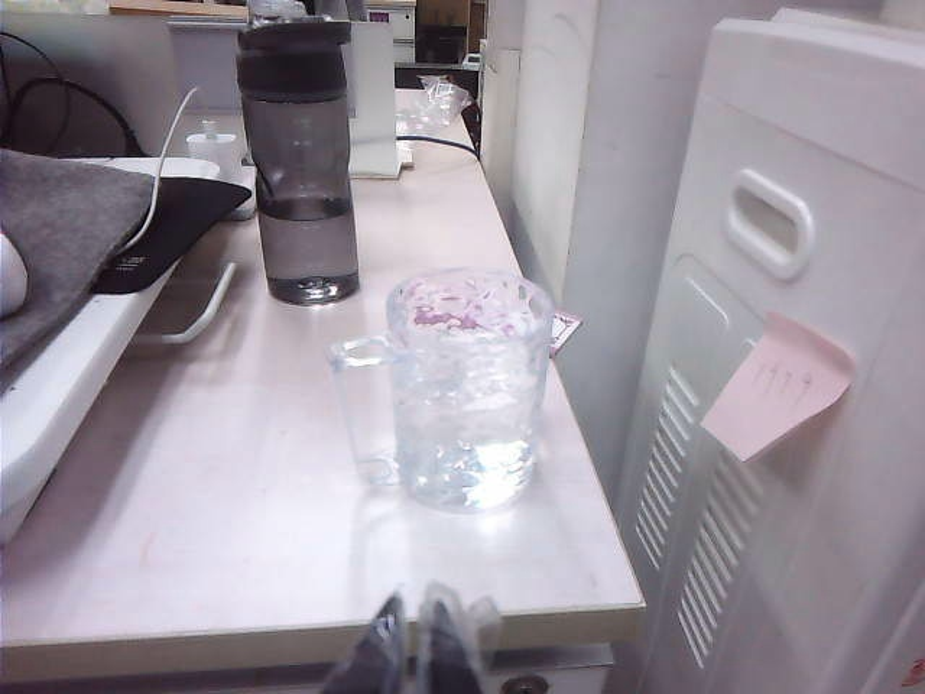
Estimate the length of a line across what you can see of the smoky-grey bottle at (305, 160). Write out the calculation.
Actual size ≈ 6.3 cm
Opposite edges: (255, 162), (347, 159)
Size in the image = √((347 - 255)² + (162 - 159)²) = 92 px
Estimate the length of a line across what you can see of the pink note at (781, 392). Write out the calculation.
Actual size ≈ 7.4 cm
Opposite edges: (740, 459), (818, 334)
Size in the image = √((818 - 740)² + (459 - 334)²) = 147 px
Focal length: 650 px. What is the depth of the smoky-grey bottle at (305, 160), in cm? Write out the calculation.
Distance = focal length × actual size / size in the image = 650 × 6.3 / 92 = 44.5 cm
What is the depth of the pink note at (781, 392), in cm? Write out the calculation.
Distance = focal length × actual size / size in the image = 650 × 7.4 / 147 = 32.7 cm
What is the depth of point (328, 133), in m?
0.452
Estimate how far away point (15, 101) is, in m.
0.630
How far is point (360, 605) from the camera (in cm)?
27.7
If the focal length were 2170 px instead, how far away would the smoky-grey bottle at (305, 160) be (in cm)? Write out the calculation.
Distance = focal length × actual size / size in the image = 2170 × 6.3 / 92 = 148.6 cm
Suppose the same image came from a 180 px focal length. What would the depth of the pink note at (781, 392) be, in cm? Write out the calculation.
Distance = focal length × actual size / size in the image = 180 × 7.4 / 147 = 9.1 cm
